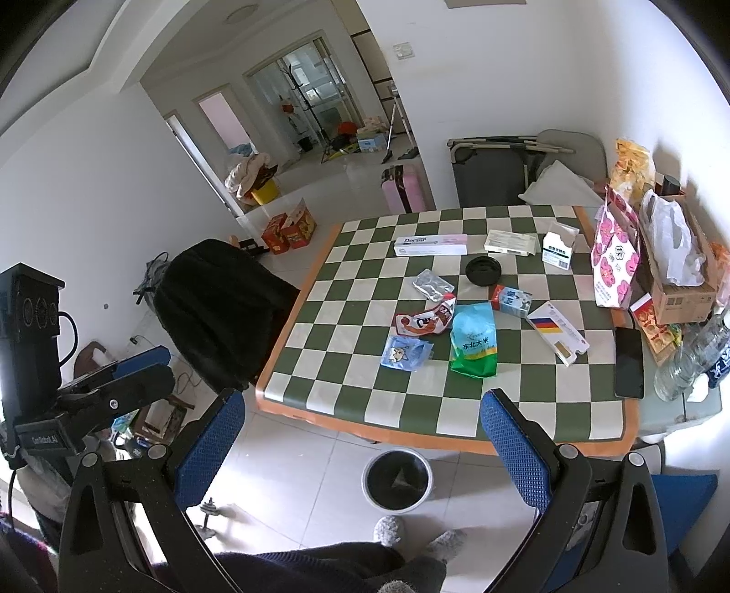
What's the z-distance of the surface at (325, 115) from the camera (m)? The depth is 3.665 metres.
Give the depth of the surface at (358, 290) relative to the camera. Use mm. Around 787 millimetres.
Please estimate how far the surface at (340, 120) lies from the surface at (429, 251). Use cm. Roughly 410.7 centimetres.
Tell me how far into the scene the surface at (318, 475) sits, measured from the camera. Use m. Looks like 1.183 metres.
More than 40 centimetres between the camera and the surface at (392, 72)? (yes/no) Yes.
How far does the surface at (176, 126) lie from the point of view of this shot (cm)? I'd estimate 258.9 centimetres.
